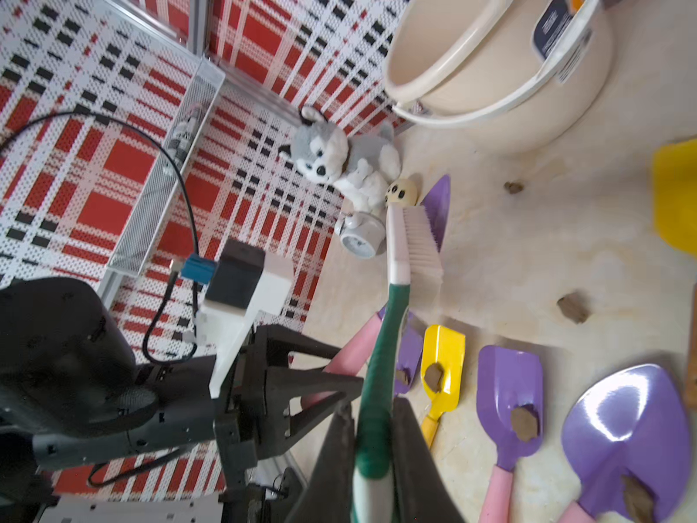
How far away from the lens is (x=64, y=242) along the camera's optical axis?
2.023 ft

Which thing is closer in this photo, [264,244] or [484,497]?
[484,497]

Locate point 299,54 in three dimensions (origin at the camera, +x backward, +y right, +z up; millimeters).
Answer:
(-637, -102, 419)

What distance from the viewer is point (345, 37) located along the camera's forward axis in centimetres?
56.9

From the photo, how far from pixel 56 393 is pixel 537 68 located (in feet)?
1.357

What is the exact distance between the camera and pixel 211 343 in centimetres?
20.6

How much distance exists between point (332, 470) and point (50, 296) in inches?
7.56

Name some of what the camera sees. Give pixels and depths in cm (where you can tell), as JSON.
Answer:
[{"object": "bucket", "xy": [583, 103], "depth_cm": 29.5}, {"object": "brush", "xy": [420, 245]}]

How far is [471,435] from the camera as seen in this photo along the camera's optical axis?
30.9 cm

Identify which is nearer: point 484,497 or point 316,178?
point 484,497

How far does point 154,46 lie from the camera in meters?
0.684

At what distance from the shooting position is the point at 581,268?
0.871ft

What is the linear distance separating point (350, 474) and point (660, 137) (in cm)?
36.5

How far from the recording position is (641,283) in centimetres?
22.4

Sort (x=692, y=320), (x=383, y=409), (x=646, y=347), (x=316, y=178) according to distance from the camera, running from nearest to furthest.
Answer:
(x=383, y=409) → (x=692, y=320) → (x=646, y=347) → (x=316, y=178)

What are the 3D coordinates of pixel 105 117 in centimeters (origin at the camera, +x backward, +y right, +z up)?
(-64.3, -50.0, 27.9)

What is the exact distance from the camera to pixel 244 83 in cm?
74.7

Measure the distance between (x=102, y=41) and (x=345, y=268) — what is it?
0.672m
